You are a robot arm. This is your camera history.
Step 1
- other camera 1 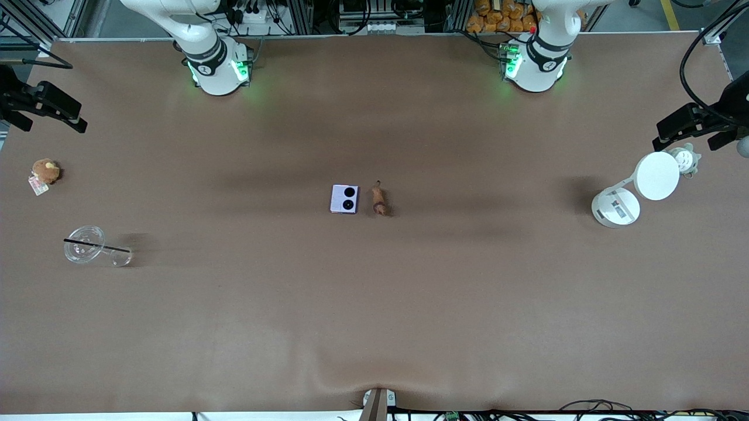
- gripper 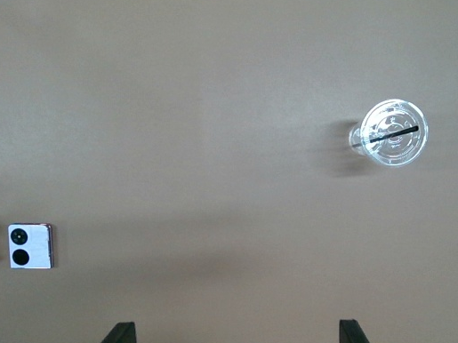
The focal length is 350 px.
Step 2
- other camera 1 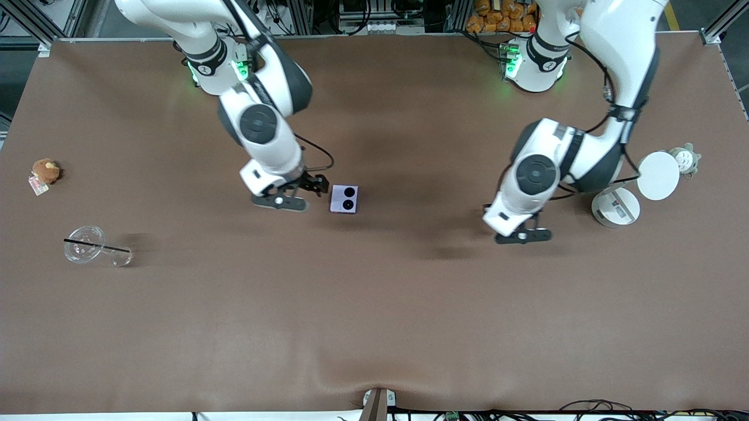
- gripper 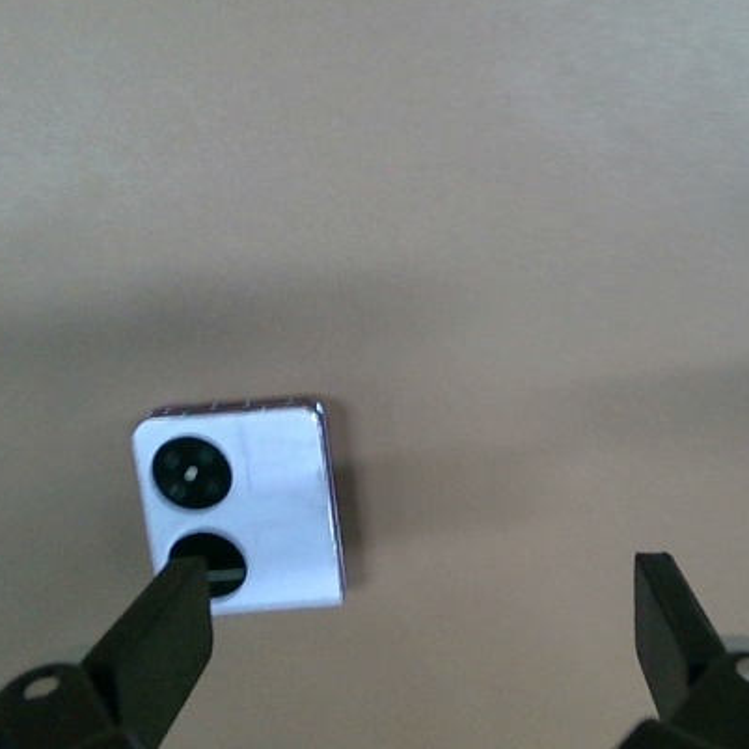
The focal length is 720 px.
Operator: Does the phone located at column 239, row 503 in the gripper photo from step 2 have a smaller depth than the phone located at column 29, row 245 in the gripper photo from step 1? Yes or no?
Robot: Yes
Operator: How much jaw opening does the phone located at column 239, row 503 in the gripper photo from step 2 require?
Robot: 2.9 inches
